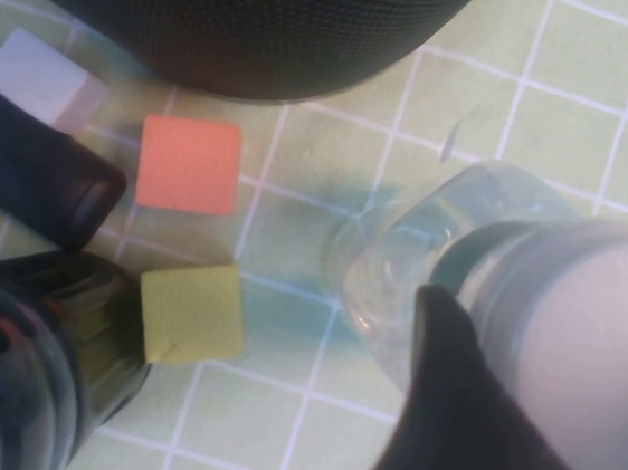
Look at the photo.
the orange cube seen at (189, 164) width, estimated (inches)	1.5
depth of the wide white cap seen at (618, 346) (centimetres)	8.8
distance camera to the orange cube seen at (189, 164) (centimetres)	26.3
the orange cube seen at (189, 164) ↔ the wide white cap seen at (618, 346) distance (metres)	0.200
